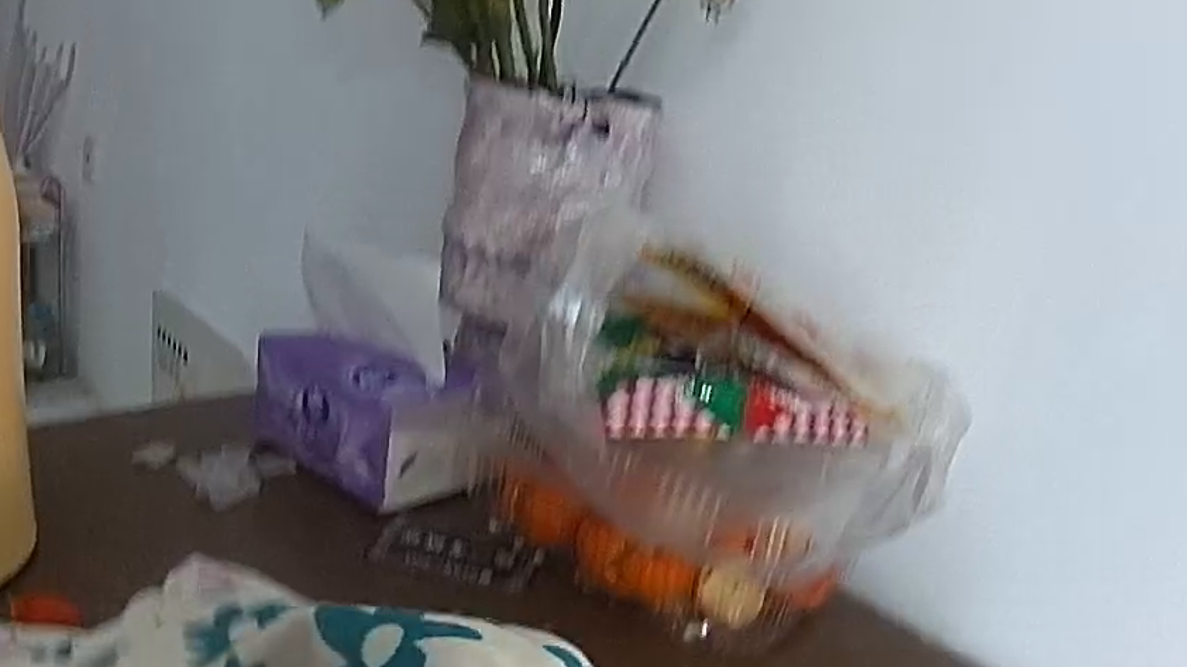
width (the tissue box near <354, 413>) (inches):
3
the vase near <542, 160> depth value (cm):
59
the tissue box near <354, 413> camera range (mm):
589
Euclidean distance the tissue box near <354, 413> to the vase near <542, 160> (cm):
18
